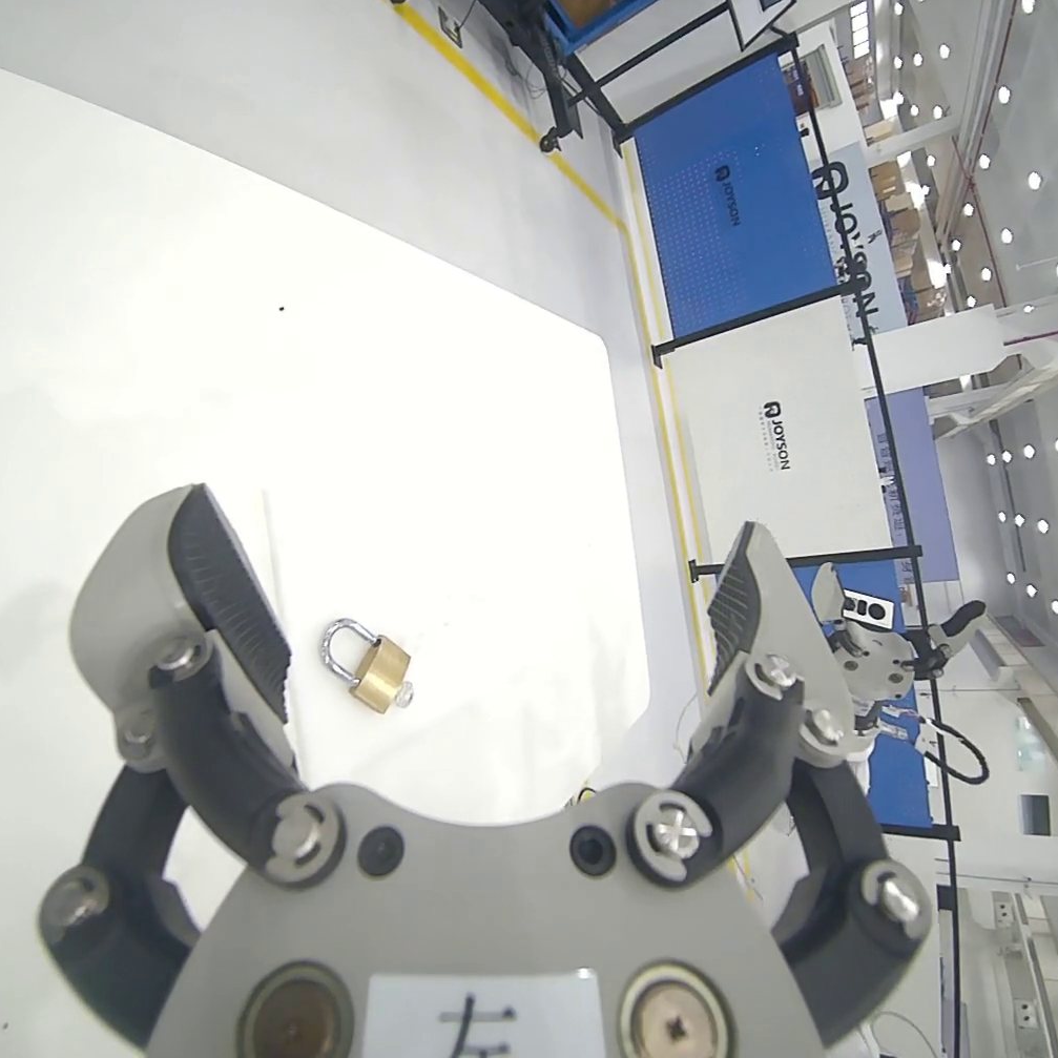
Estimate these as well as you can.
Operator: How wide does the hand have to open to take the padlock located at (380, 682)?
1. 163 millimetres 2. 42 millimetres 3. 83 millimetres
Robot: 2
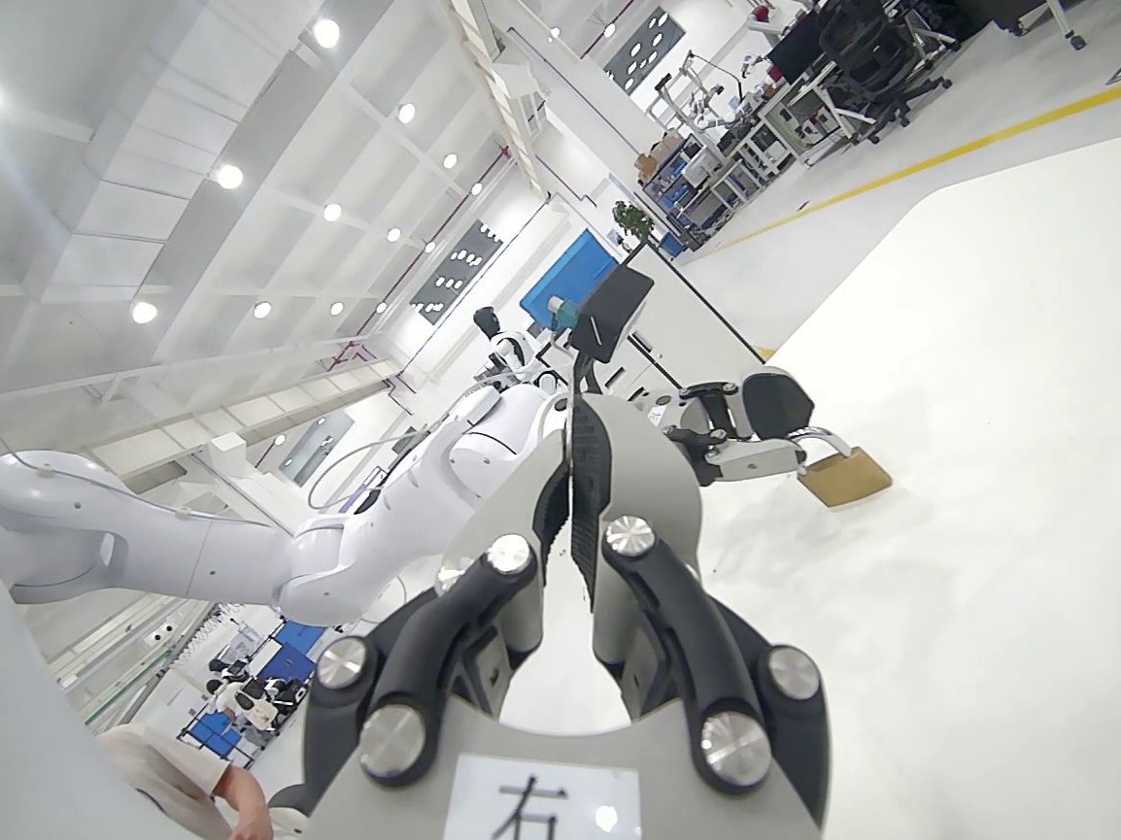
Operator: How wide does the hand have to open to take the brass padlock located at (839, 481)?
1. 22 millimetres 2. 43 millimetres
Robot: 2
